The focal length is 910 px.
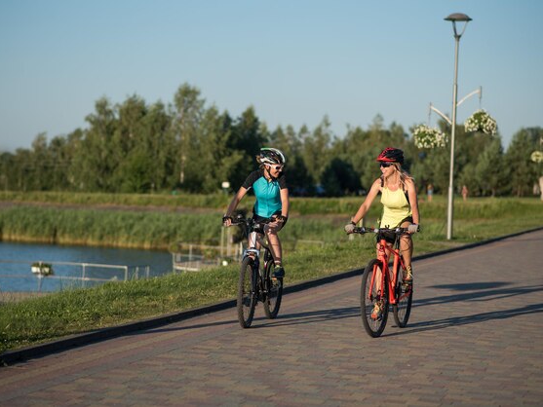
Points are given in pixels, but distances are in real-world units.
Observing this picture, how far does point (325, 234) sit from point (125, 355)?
1865 inches

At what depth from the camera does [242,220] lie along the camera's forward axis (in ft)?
31.7

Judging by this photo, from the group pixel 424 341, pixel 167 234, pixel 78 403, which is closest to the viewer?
pixel 78 403

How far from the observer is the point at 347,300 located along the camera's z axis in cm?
1234

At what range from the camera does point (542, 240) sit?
28.2 metres

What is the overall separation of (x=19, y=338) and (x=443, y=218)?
5473 centimetres

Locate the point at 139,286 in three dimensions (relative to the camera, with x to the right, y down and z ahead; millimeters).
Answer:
(-1842, 1167, 12679)

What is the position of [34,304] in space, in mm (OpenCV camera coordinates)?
(-2739, 1167, 10475)

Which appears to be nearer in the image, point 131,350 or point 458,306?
point 131,350

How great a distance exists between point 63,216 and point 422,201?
27.5 meters

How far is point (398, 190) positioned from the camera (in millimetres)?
9462

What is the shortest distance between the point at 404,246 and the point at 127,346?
10.1 ft

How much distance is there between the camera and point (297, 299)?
12.4m

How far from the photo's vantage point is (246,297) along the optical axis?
9.66 metres

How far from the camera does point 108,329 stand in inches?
358

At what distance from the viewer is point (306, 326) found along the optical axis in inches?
395

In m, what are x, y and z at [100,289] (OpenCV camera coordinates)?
(-2.29, 1.16, 12.17)

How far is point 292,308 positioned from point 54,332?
3.60m

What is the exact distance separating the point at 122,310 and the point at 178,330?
1.14 m

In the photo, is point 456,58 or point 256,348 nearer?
point 256,348

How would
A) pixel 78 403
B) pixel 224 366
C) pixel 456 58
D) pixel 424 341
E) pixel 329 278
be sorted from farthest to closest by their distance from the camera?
pixel 456 58
pixel 329 278
pixel 424 341
pixel 224 366
pixel 78 403

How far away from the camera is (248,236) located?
9.89 m

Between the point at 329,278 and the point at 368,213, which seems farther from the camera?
the point at 368,213
